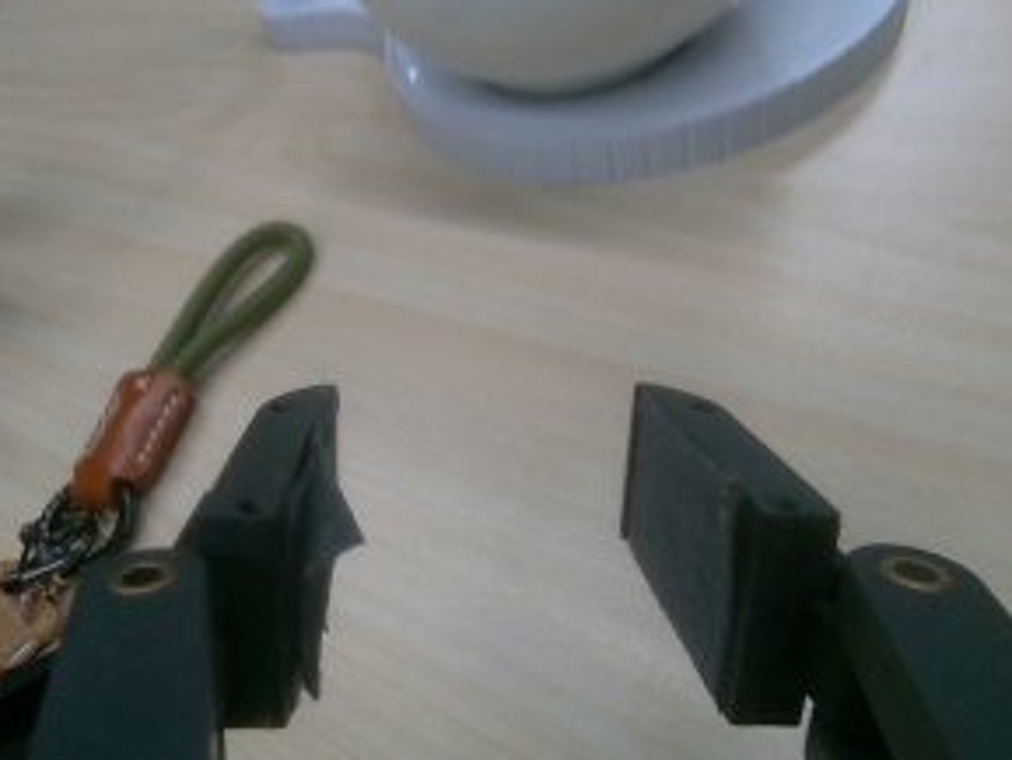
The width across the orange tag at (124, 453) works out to 2.0 centimeters.
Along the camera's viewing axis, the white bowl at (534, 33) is 19.0 centimeters out.
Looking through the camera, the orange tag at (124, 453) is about 20.3 centimeters away.
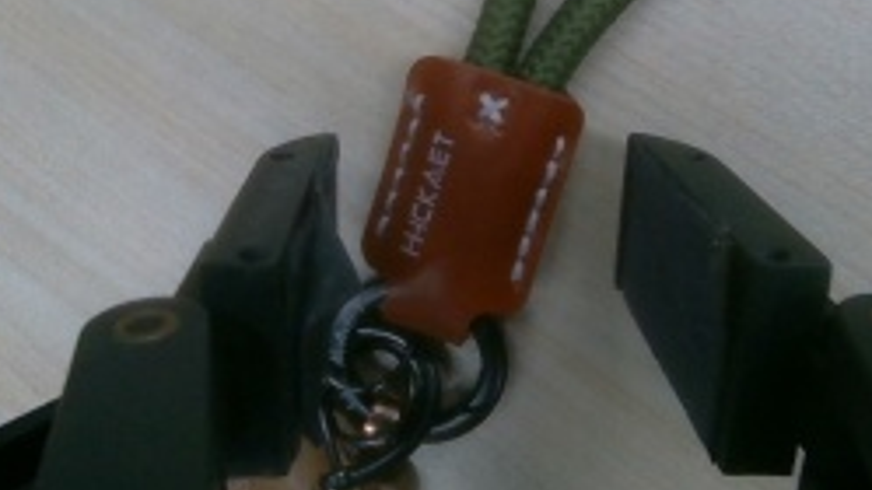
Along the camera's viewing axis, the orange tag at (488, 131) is 10.5 centimeters out.
